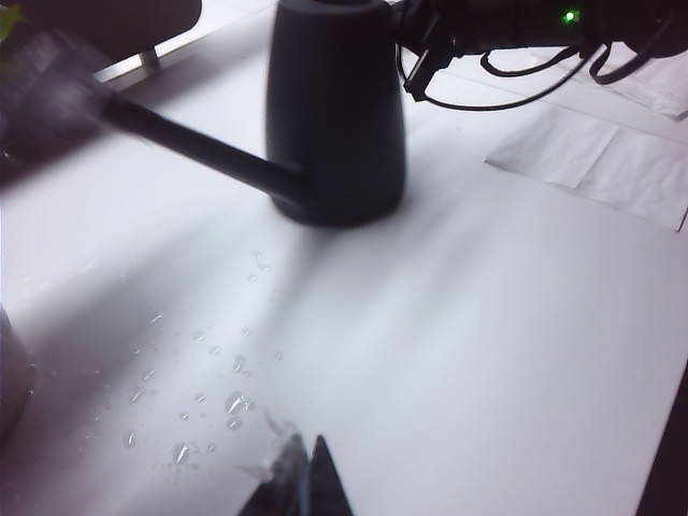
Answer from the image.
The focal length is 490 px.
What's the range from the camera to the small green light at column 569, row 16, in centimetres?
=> 34.6 centimetres
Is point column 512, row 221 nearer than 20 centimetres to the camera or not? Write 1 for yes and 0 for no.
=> 0
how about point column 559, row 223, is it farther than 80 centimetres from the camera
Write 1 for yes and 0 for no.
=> 0
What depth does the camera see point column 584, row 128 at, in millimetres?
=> 543 millimetres
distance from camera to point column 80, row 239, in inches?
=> 17.7 inches
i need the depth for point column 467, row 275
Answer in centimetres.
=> 40.4 centimetres
